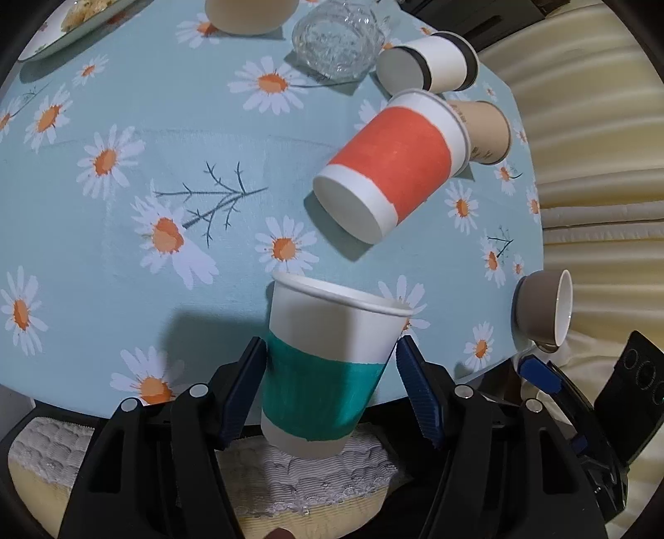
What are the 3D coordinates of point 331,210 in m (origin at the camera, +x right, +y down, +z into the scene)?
(-0.001, -0.043, 0.159)

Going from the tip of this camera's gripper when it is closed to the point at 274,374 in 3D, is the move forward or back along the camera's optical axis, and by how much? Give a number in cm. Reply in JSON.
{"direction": "back", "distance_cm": 2.1}

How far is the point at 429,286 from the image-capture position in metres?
0.21

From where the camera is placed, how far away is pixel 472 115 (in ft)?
0.52

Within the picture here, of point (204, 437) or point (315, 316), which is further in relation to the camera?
point (315, 316)

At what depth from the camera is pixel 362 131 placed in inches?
5.31

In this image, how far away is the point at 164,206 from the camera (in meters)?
0.13

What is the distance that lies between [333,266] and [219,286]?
0.08m

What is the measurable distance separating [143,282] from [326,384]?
121mm

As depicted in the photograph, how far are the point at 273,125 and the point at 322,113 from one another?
0.04 metres

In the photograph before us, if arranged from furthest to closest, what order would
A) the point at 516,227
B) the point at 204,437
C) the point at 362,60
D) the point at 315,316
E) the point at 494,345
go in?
the point at 516,227 → the point at 494,345 → the point at 362,60 → the point at 315,316 → the point at 204,437

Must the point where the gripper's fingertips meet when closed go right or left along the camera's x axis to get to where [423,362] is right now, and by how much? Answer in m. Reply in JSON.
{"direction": "right", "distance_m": 0.037}

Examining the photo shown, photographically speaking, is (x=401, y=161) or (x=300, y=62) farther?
(x=300, y=62)

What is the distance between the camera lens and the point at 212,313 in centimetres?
14.1

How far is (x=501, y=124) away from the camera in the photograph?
0.17 meters

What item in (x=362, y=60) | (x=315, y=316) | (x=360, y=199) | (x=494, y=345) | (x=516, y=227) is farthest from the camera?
(x=516, y=227)

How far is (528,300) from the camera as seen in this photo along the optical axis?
0.827 feet

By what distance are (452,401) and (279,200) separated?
0.478ft

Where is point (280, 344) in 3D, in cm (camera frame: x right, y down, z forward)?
(-2.3, 2.9, 10.4)

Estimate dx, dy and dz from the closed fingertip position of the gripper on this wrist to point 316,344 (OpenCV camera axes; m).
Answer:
(-0.007, -0.008, -0.032)

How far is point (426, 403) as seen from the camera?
0.266 ft

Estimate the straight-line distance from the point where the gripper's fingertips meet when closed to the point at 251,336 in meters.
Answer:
0.06

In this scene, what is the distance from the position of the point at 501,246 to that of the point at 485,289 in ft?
0.21

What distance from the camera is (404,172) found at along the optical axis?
12.5 cm

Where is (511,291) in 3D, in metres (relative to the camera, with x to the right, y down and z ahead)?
(0.229, 0.018, 0.274)

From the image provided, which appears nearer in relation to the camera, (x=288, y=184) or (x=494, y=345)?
(x=288, y=184)

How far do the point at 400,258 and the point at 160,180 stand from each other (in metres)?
0.18
